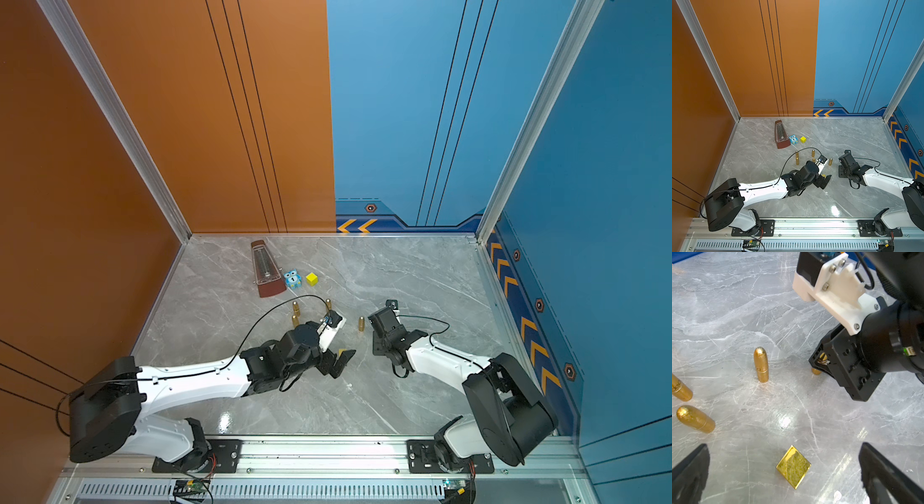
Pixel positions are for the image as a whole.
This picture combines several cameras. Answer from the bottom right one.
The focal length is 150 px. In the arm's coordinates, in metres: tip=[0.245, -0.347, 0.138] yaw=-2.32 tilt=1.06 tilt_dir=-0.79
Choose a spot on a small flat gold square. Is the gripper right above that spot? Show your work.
Small flat gold square: pixel (794, 466)
Where the gripper would land: (782, 457)
Offset right in the image ≈ 0.010 m
Offset up in the image ≈ -0.007 m
Image right, in the arm's axes = (cos(yaw), sin(yaw)) = (cos(-2.32), sin(-2.32)) = (-0.681, -0.732)
Image up, in the arm's axes = (-sin(yaw), cos(yaw)) = (0.732, -0.681)
Move = offset right × image right + offset up × image up = 0.010 × (-0.681, -0.732) + (-0.007) × (0.732, -0.681) = (-0.012, -0.003) m
Target = tip + move = (0.245, -0.347) + (-0.012, -0.003) = (0.233, -0.350) m
Distance to move = √((-0.012)² + (-0.003)²) = 0.012 m
Lined up (within 0.02 m)? 0.012 < 0.02, so yes
